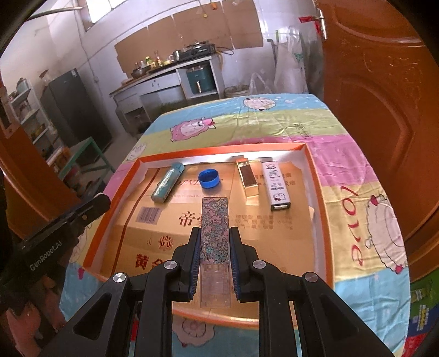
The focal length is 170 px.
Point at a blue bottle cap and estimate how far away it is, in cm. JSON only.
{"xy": [209, 178], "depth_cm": 24.9}
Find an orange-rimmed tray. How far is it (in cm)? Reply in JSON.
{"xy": [319, 192], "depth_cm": 16.5}
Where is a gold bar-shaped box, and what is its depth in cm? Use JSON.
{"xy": [248, 178], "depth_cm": 21.3}
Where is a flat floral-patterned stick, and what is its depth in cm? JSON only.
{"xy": [214, 227], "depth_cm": 11.4}
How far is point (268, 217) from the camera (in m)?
0.190
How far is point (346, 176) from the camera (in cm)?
20.0
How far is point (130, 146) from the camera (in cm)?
195.7
